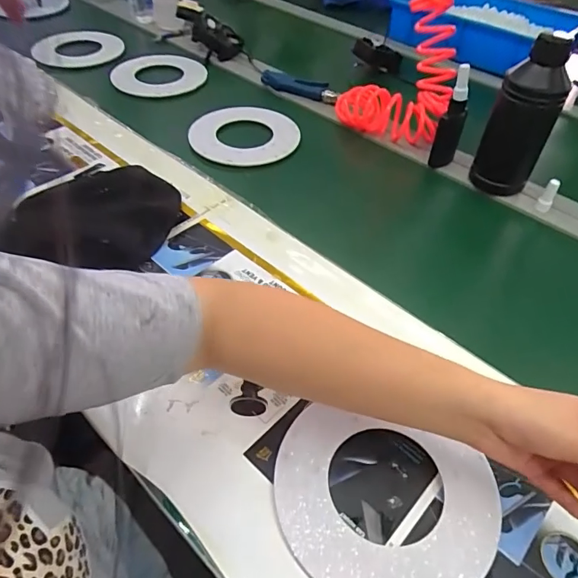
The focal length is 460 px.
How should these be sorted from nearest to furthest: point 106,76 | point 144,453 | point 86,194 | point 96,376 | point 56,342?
point 56,342 → point 96,376 → point 144,453 → point 86,194 → point 106,76

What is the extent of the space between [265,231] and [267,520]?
375 millimetres

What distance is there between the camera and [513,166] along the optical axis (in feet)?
2.34

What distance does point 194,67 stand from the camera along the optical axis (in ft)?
3.45

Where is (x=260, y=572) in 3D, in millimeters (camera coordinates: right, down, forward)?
(-23, 229, 371)

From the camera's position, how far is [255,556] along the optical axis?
0.38 meters

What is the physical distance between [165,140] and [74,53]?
1.538 ft

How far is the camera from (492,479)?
16.47 inches

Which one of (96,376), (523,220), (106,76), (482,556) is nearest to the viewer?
(96,376)

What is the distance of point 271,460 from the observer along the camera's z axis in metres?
0.43

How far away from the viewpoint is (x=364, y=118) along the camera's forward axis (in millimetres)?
853

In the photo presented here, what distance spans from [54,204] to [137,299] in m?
0.33

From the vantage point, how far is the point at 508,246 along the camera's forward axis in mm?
670

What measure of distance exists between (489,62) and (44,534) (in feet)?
3.88

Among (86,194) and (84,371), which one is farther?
(86,194)

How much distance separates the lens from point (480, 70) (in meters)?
1.06

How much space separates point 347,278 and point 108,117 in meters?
0.60

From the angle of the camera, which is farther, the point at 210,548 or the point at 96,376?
the point at 210,548

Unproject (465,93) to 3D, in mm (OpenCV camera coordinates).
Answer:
(265, -295, 694)

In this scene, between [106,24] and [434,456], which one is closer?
[434,456]

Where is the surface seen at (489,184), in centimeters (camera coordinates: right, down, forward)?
(32.0, -16.7, 73.4)

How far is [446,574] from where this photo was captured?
36.6 cm
